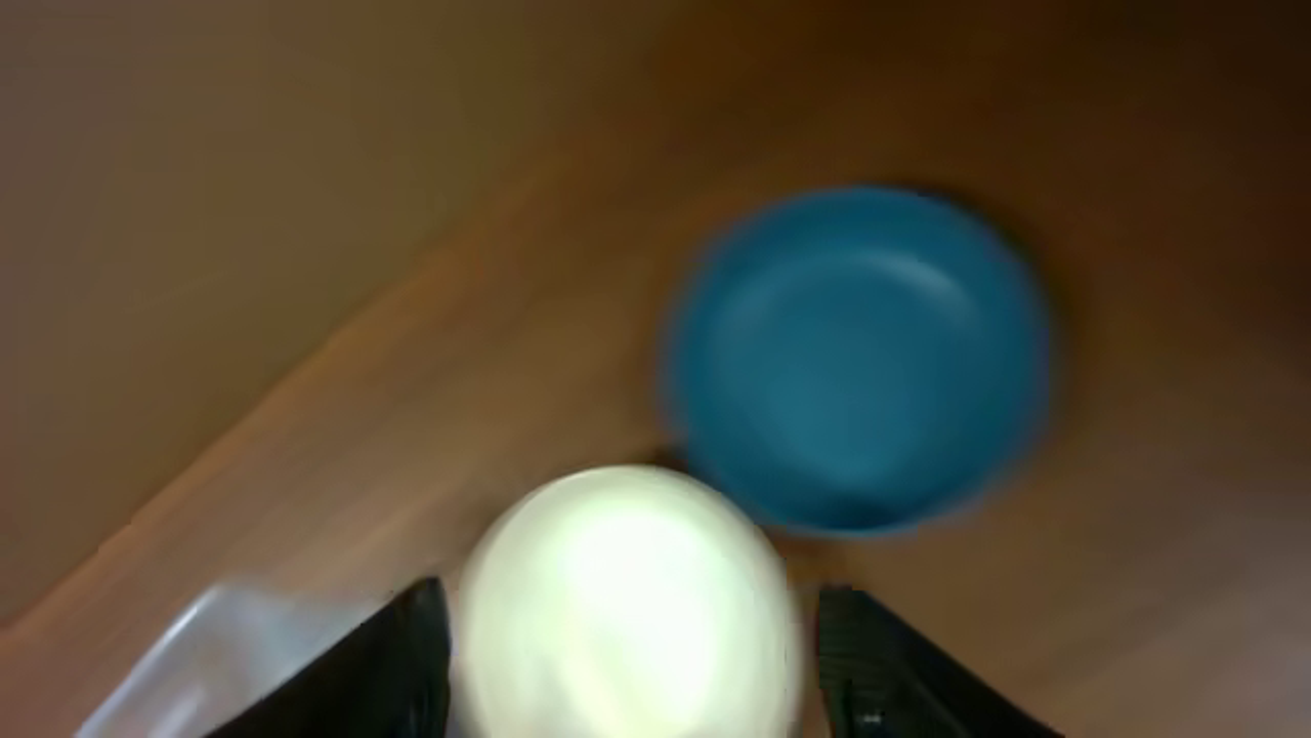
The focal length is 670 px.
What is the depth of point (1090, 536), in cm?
35.5
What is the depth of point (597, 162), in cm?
51.1
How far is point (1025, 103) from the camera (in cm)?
41.8
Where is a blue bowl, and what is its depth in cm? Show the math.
Pixel: (863, 355)
Edge pixels: (670, 360), (1047, 360)
Apparent size = 1047 - 670 = 377 px
Real size ≈ 21.9 cm
Distance from the camera = focal length · real size / apparent size = 670 · 21.9 / 377 = 38.9 cm
